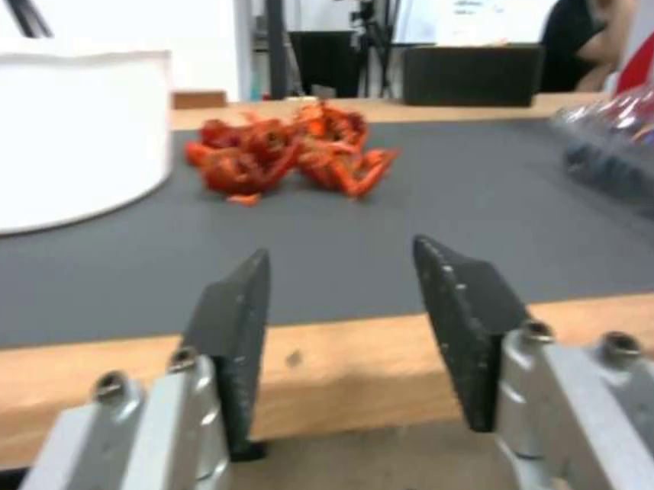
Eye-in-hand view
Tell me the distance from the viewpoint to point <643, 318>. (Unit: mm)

183 millimetres

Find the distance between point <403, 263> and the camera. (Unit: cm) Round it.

22 centimetres

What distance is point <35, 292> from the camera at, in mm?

186 millimetres

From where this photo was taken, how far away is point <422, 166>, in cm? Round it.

38 centimetres

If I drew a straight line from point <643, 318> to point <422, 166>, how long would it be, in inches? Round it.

9 inches

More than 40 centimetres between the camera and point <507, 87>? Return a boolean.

true

